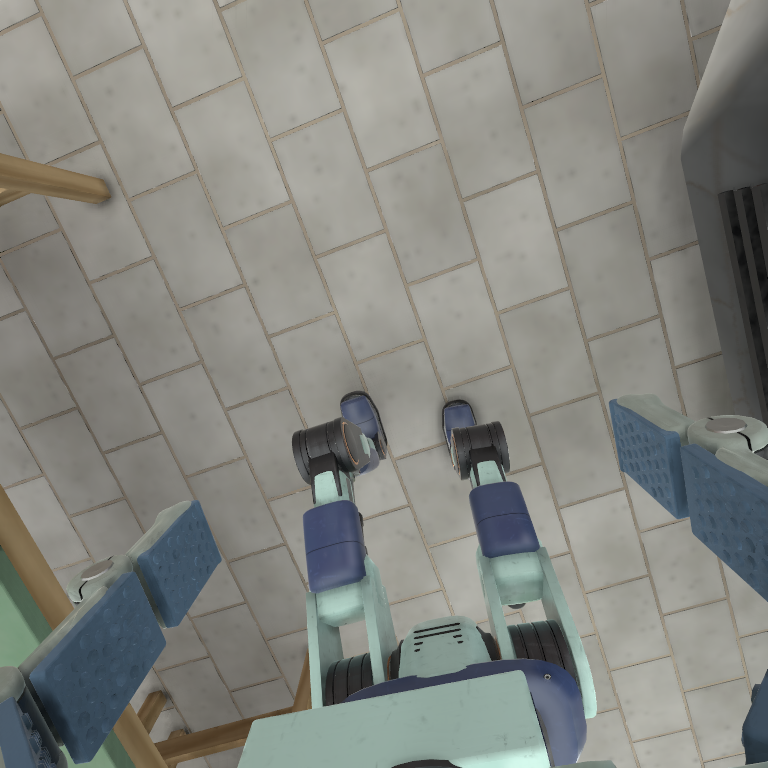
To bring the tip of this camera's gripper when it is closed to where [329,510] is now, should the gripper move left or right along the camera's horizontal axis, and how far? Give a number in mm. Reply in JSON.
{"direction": "left", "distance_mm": 89}

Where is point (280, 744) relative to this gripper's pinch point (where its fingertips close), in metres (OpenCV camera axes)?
(-0.101, 0.296, 0.289)

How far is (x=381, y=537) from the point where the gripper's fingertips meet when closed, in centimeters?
139.9

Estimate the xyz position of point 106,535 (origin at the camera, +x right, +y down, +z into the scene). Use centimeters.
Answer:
(-85.4, 46.6, 153.6)

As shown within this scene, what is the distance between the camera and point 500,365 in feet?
4.445

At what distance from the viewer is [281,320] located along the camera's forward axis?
1.349 metres

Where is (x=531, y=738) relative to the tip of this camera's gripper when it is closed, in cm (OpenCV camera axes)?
(11.1, 25.0, 23.2)

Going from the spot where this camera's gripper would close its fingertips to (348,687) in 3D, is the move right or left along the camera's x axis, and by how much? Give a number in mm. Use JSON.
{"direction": "left", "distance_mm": 52}

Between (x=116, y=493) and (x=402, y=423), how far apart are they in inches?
34.93

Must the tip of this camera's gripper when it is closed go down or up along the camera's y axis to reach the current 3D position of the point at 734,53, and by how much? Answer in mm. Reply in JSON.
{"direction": "up", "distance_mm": 591}

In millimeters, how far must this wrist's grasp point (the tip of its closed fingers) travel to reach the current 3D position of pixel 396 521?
1369

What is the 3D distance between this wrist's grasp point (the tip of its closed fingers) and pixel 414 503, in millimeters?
1341

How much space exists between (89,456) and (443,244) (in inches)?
46.70

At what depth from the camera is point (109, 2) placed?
3.867ft

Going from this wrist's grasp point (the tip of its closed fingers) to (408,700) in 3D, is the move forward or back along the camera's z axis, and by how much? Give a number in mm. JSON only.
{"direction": "forward", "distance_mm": 297}

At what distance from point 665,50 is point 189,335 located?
1.364m

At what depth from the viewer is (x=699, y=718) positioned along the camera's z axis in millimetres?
1614

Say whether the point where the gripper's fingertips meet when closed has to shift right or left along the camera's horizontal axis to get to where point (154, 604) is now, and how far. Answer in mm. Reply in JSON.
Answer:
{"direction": "left", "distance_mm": 73}

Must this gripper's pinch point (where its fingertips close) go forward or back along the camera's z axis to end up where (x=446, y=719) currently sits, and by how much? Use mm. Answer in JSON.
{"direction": "forward", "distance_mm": 268}

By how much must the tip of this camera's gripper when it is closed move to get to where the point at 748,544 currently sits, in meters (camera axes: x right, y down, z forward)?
(0.065, -0.002, -0.068)
